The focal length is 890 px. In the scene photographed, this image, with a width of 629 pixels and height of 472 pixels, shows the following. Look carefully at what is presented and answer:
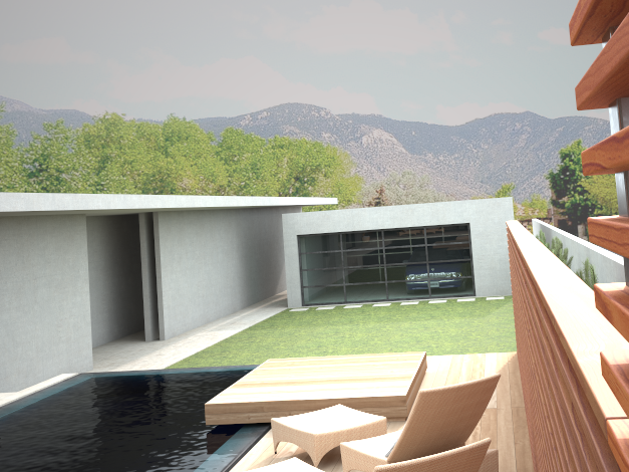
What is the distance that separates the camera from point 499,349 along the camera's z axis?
15.9 meters

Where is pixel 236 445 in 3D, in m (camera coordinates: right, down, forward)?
(-0.70, 1.88, 8.34)

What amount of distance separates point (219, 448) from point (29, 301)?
805 centimetres

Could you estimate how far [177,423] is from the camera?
9468mm

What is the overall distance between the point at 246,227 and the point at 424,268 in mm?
5960

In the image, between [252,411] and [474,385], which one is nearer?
[474,385]

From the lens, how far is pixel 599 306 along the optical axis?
1094 millimetres

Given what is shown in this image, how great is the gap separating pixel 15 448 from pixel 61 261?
7.79 meters

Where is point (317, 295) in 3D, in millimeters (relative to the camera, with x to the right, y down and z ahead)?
(102, 1740, 26646)

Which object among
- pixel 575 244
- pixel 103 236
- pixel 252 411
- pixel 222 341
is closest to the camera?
pixel 252 411

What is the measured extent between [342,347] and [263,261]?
41.2 feet

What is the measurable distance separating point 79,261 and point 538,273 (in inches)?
580

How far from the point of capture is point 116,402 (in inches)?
428

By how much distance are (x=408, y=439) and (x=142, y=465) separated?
2789 mm

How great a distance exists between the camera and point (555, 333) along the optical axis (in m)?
2.43

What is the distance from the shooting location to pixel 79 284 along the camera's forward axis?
17.1 m

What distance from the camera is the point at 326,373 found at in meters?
10.2

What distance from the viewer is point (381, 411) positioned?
8.69m

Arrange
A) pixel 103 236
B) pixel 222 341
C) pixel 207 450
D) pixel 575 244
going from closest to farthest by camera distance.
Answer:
pixel 207 450 → pixel 575 244 → pixel 222 341 → pixel 103 236

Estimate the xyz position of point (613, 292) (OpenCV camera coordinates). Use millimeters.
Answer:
(348, 66, 1028)

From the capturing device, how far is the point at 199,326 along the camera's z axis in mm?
23452

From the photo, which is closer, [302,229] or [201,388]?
[201,388]

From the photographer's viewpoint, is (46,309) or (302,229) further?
(302,229)
